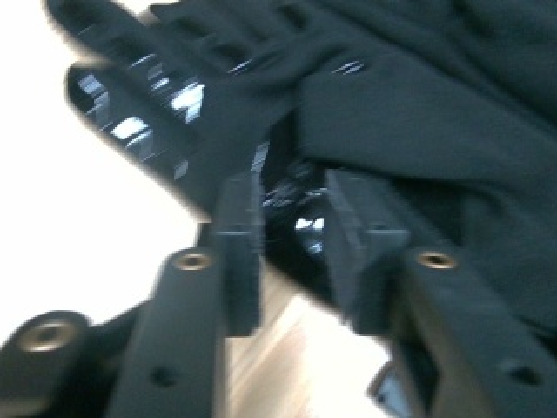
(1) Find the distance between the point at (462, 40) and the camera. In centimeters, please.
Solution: I'd say 18.6 cm.
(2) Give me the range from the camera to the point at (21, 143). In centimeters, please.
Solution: I'd say 12.4 cm.
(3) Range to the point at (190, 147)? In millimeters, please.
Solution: Depth: 132 mm.
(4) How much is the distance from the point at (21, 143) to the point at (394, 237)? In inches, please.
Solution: Estimated: 4.9 in.
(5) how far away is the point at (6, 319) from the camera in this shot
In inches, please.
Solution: It's about 4.2 in away.
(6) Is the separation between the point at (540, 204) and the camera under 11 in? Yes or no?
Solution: Yes.
